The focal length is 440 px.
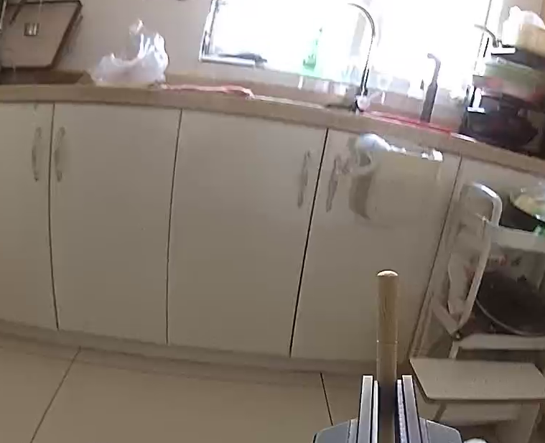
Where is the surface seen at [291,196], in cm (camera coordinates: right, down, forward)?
(4.9, -6.4, 113.7)

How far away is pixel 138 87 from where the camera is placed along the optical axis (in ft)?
3.469

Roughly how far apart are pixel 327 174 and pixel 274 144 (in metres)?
0.154

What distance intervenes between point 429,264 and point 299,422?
573 mm

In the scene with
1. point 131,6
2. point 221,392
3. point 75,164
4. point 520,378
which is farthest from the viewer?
point 131,6

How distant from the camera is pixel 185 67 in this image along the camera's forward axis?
154.7 cm

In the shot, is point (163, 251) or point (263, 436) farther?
point (163, 251)

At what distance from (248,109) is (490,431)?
111.8cm

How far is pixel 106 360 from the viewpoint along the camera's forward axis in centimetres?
125.9

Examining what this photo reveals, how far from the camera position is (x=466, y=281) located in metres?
1.010

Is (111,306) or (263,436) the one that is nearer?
(263,436)

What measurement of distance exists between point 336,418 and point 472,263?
565 millimetres

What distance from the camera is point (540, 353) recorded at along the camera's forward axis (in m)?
1.049

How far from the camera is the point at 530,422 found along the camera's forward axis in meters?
0.886

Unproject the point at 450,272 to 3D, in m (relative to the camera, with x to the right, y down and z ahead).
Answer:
(0.477, 0.134, 1.116)

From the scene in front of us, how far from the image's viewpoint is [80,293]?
1.216 metres

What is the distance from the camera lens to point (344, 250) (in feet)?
3.859

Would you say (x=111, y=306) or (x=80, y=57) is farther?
(x=80, y=57)

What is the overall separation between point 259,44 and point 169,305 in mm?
977

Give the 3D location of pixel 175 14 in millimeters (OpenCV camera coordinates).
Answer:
(-393, -763, 1497)

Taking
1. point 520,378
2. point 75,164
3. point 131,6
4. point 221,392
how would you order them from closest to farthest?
point 520,378
point 75,164
point 221,392
point 131,6

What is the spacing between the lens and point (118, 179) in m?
1.122

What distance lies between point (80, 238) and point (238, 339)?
54.6cm
